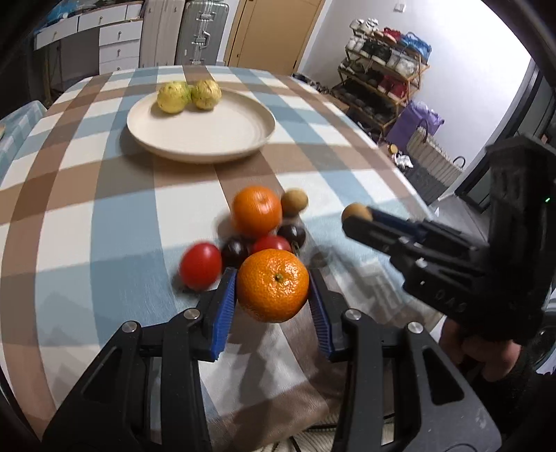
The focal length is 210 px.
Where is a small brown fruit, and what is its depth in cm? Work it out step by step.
Location: (294, 202)
Edges: (292, 188), (297, 215)
Apparent span = sqrt((297 - 292)^2 + (215 - 188)^2) = 27 px
True span: about 2.6 cm
Distance from the camera = focal length * true span / apparent span = 210 * 2.6 / 27 = 20.2 cm
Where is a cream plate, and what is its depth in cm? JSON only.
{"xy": [209, 136], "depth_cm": 25.0}
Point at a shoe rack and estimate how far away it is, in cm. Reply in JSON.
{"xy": [382, 77], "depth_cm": 124.4}
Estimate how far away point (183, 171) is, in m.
0.206
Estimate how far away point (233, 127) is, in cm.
27.6
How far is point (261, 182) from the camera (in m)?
0.228
